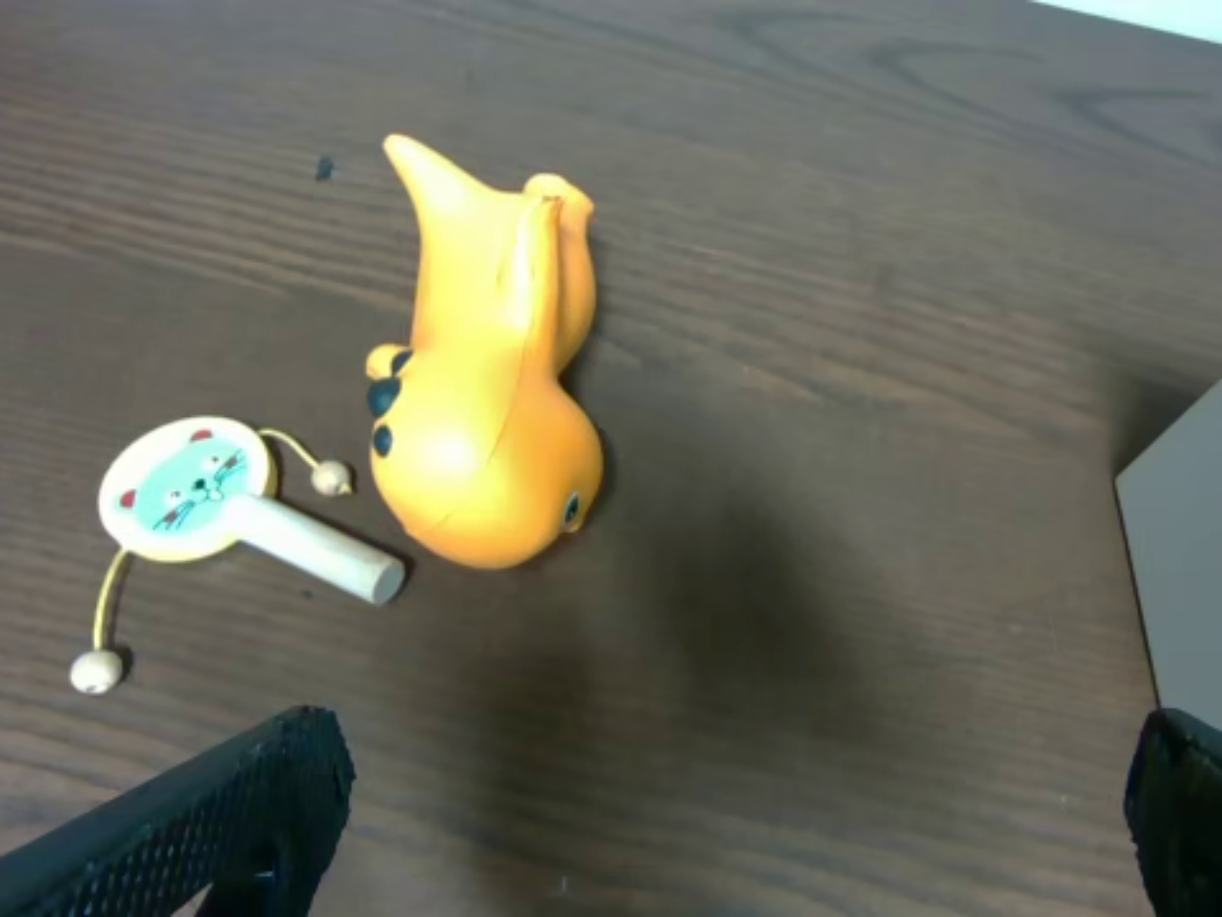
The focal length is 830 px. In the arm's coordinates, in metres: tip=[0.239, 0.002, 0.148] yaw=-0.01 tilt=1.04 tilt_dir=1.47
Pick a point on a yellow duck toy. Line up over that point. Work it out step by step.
Yellow duck toy: pixel (484, 457)
Spot straight below the gripper: (631, 892)
Error right in the image ≈ -0.049 m
Error up in the image ≈ 0.100 m
Image right, in the arm's axes = (cos(yaw), sin(yaw)) = (cos(-0.01), sin(-0.01)) = (1.000, -0.010)
Image up, in the arm's axes = (-sin(yaw), cos(yaw)) = (0.010, 1.000)
Move = error right × image right + error up × image up = -0.049 × (1.000, -0.010) + 0.100 × (0.010, 1.000) = (-0.048, 0.100) m
New position = tip + move = (0.239, 0.002) + (-0.048, 0.100) = (0.191, 0.102) m
Length of the move = √((-0.048)² + 0.100²) = 0.111 m
Lined up already (within 0.02 m)? 0.111 ≥ 0.02, so no
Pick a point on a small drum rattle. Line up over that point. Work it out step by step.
Small drum rattle: pixel (192, 482)
Spot straight below the gripper: (631, 892)
Error right in the image ≈ -0.148 m
Error up in the image ≈ 0.114 m
Image right, in the arm's axes = (cos(yaw), sin(yaw)) = (cos(-0.01), sin(-0.01)) = (1.000, -0.010)
Image up, in the arm's axes = (-sin(yaw), cos(yaw)) = (0.010, 1.000)
Move = error right × image right + error up × image up = -0.148 × (1.000, -0.010) + 0.114 × (0.010, 1.000) = (-0.147, 0.115) m
New position = tip + move = (0.239, 0.002) + (-0.147, 0.115) = (0.092, 0.117) m
Length of the move = √((-0.147)² + 0.115²) = 0.187 m
Lined up already (within 0.02 m)? 0.187 ≥ 0.02, so no
